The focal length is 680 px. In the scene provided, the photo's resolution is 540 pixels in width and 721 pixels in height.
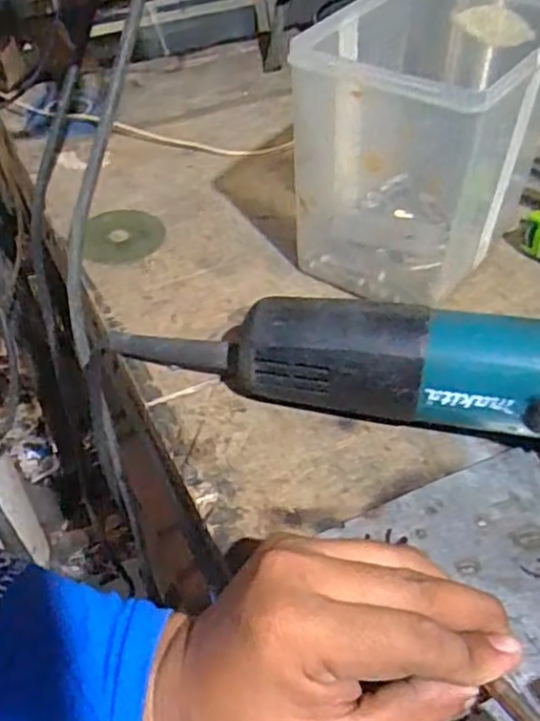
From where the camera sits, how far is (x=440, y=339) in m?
0.359

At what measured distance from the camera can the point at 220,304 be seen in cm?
47.9

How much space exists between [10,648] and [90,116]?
0.534m

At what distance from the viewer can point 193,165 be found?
2.019 ft

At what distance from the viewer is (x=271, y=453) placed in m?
0.385

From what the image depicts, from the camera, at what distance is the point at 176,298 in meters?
0.485

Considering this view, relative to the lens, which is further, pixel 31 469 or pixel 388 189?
pixel 31 469

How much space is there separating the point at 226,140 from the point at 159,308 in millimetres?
237

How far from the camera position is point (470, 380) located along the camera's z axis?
35.3 cm

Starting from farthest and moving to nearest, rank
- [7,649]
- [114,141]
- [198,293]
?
1. [114,141]
2. [198,293]
3. [7,649]

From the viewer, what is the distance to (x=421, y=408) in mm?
367

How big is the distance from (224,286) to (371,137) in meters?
0.146

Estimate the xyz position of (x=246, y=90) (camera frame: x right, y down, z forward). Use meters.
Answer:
(-0.025, -0.277, 0.721)

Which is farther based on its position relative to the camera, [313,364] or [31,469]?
[31,469]

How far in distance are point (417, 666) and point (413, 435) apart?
0.179 m

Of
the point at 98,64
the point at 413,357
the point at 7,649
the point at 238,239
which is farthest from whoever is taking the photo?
the point at 98,64

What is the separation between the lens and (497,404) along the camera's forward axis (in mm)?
354

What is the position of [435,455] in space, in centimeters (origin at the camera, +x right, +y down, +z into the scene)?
(9.3, 5.3, 38.1)

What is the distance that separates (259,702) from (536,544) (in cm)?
17.6

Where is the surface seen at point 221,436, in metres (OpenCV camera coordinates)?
(-0.028, 0.045, 0.393)

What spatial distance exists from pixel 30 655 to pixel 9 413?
4.442ft

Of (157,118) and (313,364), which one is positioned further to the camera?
(157,118)

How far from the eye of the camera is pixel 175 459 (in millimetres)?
383
